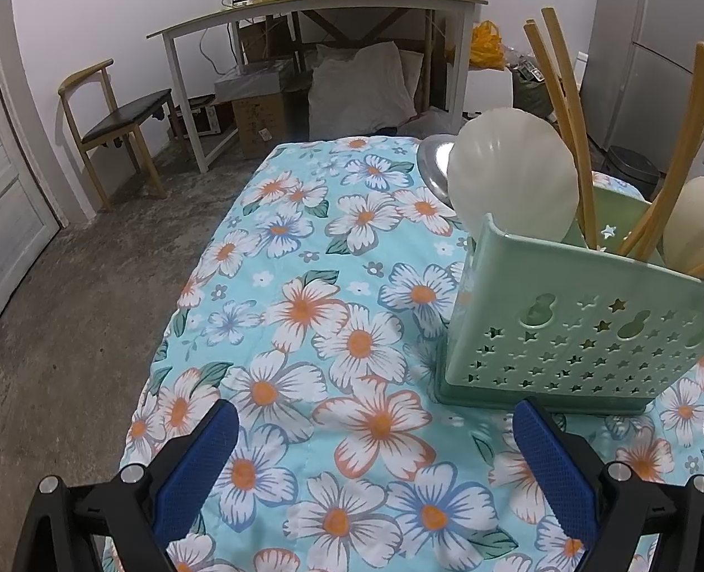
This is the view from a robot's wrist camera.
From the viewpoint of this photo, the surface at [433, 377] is 22.8 centimetres away.
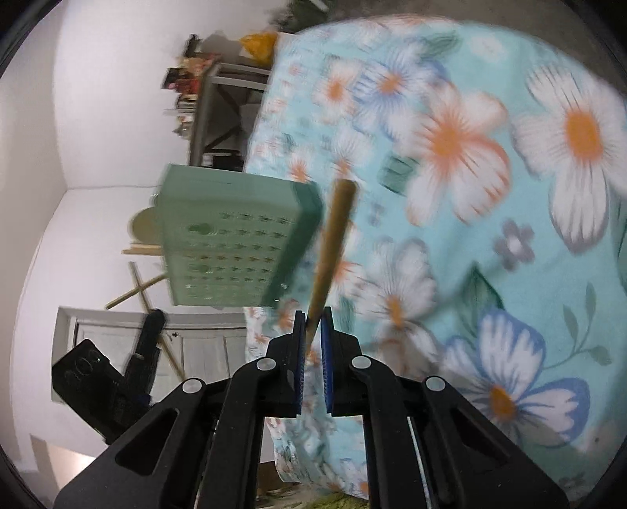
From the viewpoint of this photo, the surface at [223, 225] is 21.7 centimetres away.
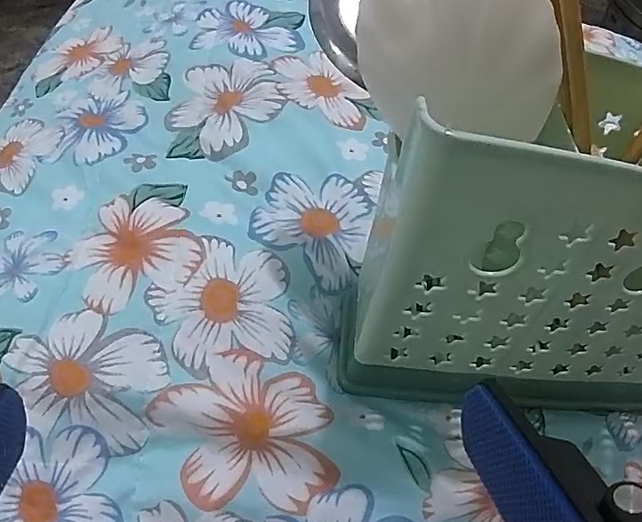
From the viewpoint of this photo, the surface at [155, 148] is 28.9 centimetres away.
